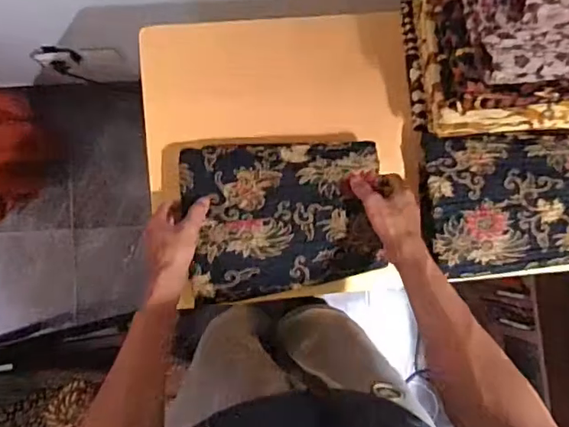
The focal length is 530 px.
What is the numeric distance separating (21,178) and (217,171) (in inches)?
35.79

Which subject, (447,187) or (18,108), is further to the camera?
(18,108)

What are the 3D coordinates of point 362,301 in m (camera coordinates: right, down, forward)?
(0.216, 0.242, 1.476)

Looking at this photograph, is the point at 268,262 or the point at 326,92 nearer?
the point at 268,262

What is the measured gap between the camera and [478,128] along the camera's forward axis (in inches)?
26.86

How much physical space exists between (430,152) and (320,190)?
0.169 m

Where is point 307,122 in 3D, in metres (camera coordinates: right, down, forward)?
(0.034, -0.133, 0.784)

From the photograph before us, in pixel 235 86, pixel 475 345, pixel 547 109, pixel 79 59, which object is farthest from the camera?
pixel 79 59

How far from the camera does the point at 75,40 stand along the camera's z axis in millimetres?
1140

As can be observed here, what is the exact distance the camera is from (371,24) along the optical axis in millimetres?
782

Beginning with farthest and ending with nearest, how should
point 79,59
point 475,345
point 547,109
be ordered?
1. point 79,59
2. point 547,109
3. point 475,345

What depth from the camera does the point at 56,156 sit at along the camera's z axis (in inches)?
53.12

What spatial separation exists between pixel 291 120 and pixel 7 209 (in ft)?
3.131

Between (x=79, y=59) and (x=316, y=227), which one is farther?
(x=79, y=59)

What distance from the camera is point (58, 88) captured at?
127.3cm

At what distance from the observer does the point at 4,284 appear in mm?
1423

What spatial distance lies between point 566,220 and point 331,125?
1.118ft

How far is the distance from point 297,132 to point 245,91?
97 mm

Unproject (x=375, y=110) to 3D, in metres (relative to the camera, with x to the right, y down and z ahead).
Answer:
(0.131, -0.148, 0.769)

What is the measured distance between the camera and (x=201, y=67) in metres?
0.764

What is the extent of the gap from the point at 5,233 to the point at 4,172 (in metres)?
0.167

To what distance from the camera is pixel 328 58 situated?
0.790 m

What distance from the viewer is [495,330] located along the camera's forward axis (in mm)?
1185
